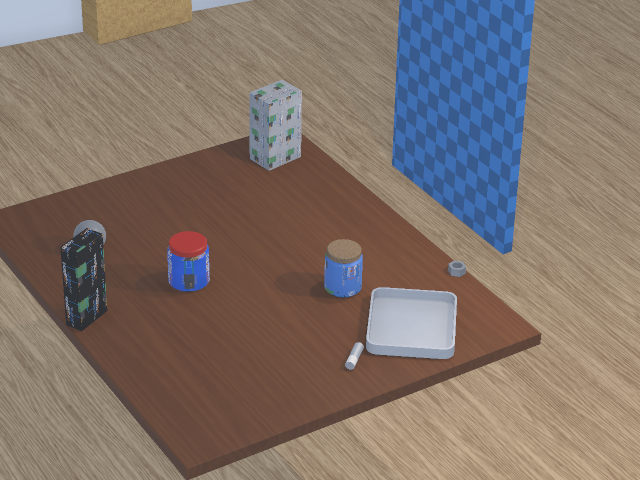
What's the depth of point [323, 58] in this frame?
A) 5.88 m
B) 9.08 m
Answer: A
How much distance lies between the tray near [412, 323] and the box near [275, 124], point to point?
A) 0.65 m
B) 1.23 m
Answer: A
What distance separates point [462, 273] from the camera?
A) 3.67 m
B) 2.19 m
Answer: A
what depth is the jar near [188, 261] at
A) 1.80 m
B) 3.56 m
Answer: B
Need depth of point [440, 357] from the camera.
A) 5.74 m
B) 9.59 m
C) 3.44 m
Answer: C
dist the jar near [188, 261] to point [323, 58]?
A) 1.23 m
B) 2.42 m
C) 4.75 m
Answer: B
